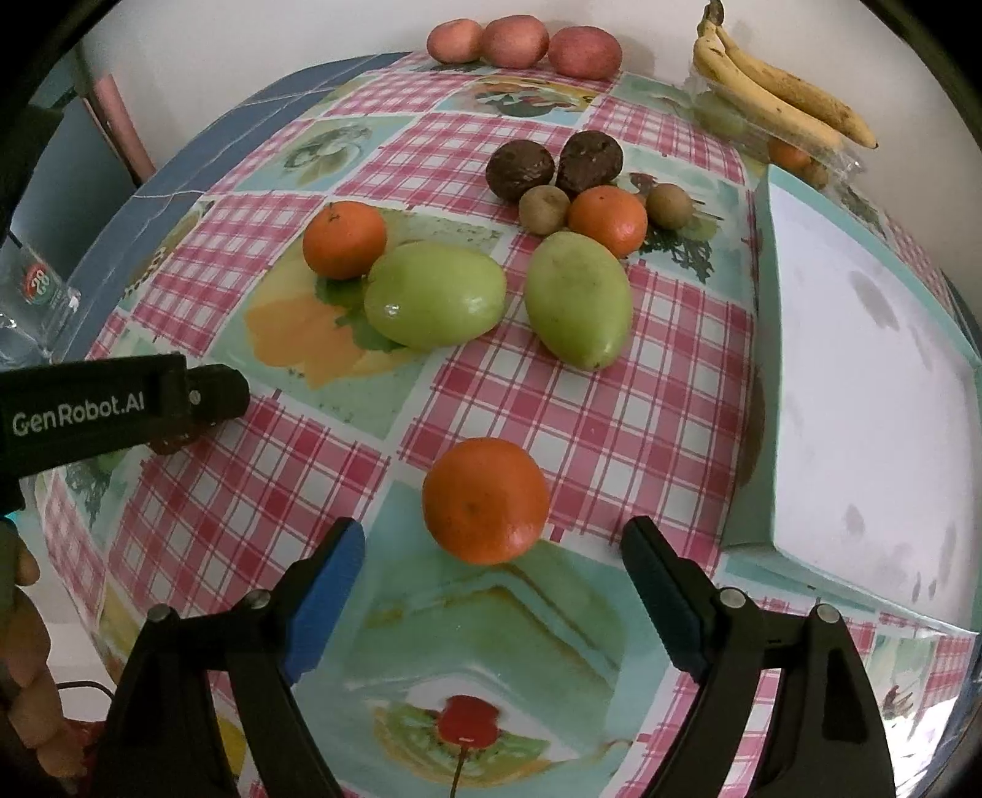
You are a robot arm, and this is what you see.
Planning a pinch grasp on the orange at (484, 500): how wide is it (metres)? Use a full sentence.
To fit around the orange at (484, 500), the fingers should spread 0.034m.
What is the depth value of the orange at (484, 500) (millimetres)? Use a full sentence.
The orange at (484, 500) lies at roughly 92mm from the camera.
